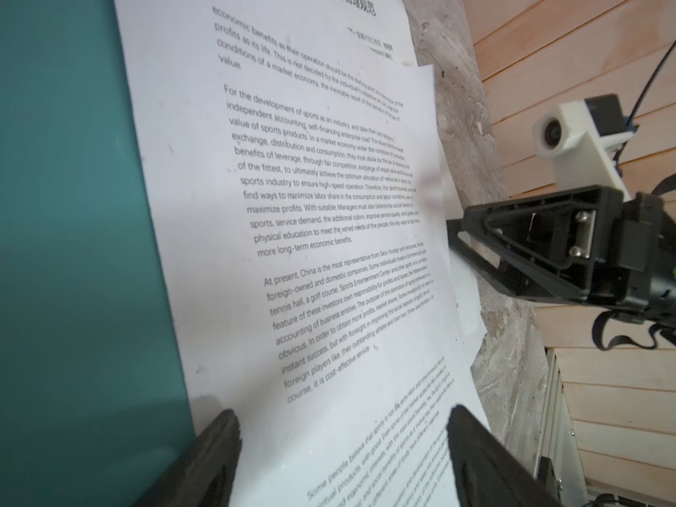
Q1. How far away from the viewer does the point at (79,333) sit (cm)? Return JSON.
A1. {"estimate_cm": 7.3}

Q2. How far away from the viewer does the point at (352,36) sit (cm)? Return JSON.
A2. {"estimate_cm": 18.7}

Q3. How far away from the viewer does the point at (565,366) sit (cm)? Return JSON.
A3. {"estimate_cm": 52.1}

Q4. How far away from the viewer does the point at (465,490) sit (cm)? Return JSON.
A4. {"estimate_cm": 7.9}

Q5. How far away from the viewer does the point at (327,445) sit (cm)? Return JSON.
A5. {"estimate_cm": 12.1}

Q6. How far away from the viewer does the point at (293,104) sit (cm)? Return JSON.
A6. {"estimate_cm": 13.9}

